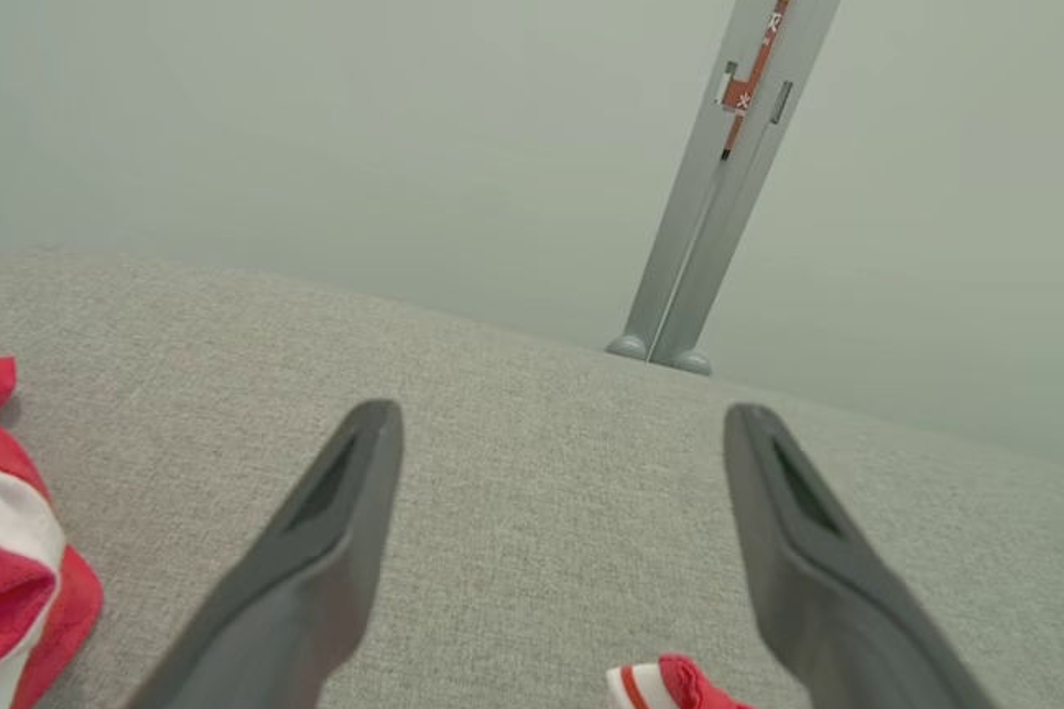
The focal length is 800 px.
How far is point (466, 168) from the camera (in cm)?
70.8
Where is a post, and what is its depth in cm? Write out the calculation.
Pixel: (711, 231)
Edges: (710, 68), (798, 100)
Apparent size = √((798 - 710)² + (100 - 68)²) = 94 px
Real size ≈ 7.9 cm
Depth = focal length · real size / apparent size = 800 · 7.9 / 94 = 67.2 cm
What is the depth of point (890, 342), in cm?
77.8
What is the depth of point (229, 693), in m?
0.066
